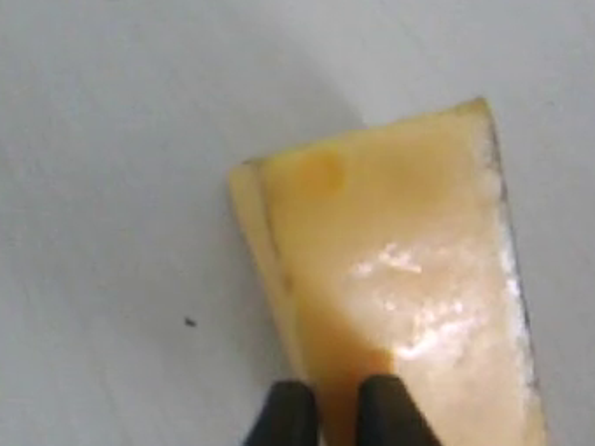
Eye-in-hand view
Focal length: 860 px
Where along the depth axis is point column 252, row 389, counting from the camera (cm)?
14.6
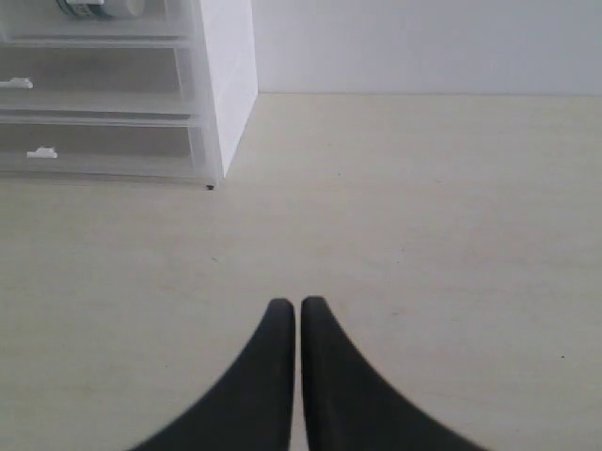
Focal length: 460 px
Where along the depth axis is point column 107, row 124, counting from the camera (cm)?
44.5
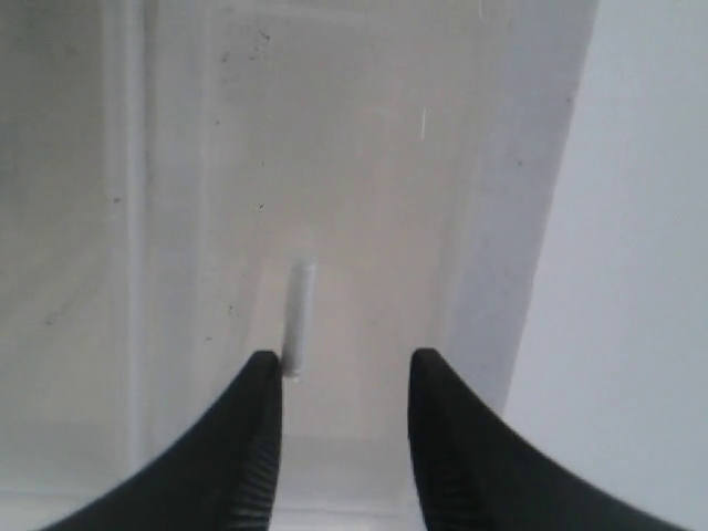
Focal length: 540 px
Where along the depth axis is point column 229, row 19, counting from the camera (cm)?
11.6
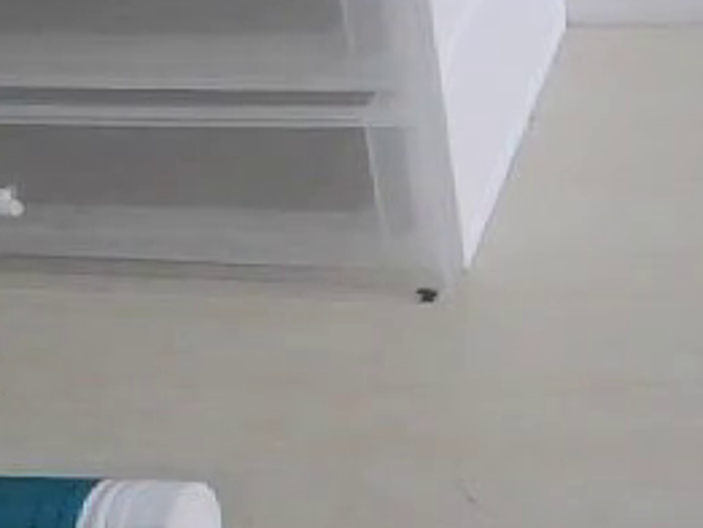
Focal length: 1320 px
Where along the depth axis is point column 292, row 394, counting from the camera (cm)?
43.6
